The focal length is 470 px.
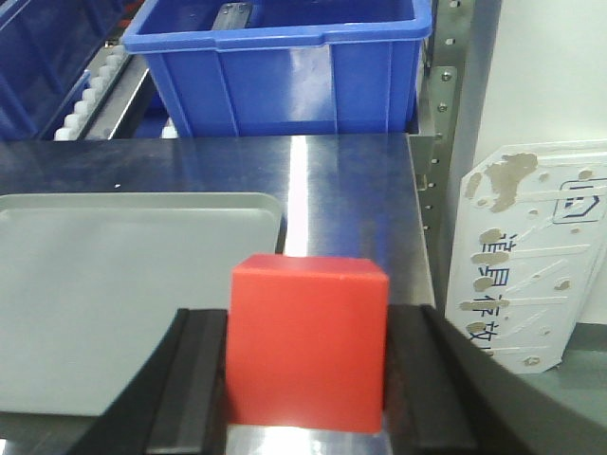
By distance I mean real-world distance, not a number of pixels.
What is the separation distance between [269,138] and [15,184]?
0.316 m

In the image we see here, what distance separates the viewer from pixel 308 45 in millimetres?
521

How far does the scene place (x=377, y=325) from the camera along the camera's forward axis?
99 millimetres

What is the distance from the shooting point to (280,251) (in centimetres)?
45.2

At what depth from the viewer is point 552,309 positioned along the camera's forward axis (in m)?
1.065

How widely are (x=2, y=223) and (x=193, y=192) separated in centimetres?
21.2

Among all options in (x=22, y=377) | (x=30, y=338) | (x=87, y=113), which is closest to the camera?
(x=22, y=377)

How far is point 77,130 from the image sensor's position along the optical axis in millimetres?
736

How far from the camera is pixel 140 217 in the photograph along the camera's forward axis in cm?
49.9

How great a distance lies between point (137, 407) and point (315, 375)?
0.036 meters

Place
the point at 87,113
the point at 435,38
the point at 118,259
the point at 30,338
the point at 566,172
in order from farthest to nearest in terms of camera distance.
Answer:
the point at 566,172
the point at 87,113
the point at 435,38
the point at 118,259
the point at 30,338

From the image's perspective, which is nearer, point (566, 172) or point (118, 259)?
point (118, 259)

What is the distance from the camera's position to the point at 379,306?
0.098 metres

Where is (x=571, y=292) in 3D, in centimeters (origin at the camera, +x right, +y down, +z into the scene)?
(57.6, 17.8, 103.3)

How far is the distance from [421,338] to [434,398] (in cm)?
1.7

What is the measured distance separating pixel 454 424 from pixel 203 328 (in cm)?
5.4

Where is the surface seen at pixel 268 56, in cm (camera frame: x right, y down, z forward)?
(-4.3, -17.9, 54.7)

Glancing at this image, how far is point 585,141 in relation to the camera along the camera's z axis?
820 mm

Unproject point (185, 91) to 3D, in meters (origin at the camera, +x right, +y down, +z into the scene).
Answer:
(-0.152, -0.151, 0.597)

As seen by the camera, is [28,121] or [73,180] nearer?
[73,180]

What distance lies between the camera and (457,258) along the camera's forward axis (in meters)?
0.975

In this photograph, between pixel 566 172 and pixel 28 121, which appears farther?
pixel 566 172

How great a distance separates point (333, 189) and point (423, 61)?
1.020 feet
